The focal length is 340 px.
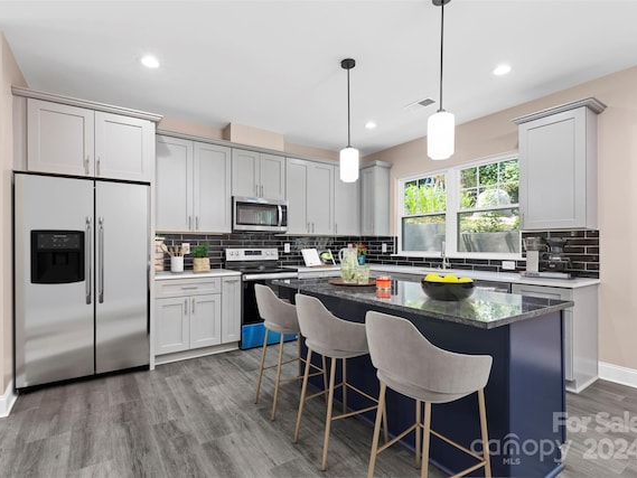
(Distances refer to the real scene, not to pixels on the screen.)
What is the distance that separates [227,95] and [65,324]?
2549mm

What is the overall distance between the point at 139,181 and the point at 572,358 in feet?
13.4

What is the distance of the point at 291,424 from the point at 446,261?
2964mm

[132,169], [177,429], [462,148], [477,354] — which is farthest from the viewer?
[462,148]

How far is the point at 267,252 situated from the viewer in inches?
186

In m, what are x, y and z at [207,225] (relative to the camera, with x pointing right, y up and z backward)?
(-1.32, 0.16, -3.97)

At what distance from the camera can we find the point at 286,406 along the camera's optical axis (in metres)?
2.48

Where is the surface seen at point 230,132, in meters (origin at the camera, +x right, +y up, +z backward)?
(-1.10, 1.32, -4.16)

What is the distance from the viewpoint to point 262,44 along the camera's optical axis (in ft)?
8.31

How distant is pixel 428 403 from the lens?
4.66 ft

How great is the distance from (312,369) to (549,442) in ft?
5.33

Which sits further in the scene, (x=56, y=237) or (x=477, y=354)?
(x=56, y=237)

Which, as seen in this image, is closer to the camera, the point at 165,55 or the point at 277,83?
the point at 165,55

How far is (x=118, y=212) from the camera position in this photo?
301cm

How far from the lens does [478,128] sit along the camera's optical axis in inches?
160

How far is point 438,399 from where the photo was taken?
4.56ft

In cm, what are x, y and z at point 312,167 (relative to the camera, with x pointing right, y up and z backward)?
(-9, 103, -487)

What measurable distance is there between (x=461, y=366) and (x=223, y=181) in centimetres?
343

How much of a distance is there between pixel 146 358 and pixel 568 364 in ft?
12.1

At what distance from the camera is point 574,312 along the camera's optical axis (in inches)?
112

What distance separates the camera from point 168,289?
339 centimetres

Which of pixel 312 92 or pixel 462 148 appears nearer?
pixel 312 92

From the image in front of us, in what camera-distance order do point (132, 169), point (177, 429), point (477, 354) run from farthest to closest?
1. point (132, 169)
2. point (177, 429)
3. point (477, 354)
